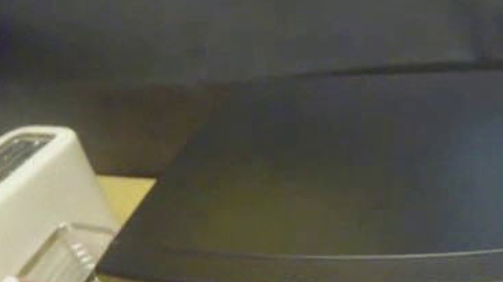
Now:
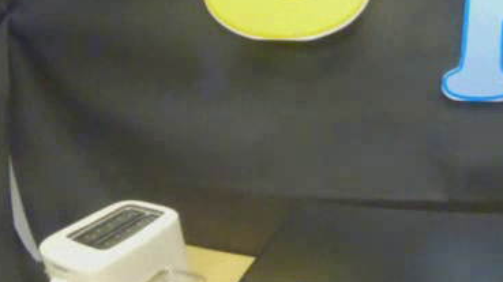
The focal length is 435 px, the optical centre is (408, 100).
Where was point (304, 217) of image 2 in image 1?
[249, 107]
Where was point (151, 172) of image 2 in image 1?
[54, 83]
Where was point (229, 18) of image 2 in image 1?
out of view
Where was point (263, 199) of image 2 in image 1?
[205, 99]
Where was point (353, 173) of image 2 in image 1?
[329, 39]
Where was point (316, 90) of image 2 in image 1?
out of view
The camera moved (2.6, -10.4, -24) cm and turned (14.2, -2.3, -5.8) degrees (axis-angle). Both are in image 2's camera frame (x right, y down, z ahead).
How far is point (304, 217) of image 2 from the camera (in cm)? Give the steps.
In image 1: (249, 107)
Lens distortion: too large to triangulate
Estimated depth ≈ 55.4 cm
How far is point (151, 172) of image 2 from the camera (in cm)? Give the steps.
In image 1: (54, 83)
Lens distortion: too large to triangulate
Estimated depth ≈ 73.1 cm
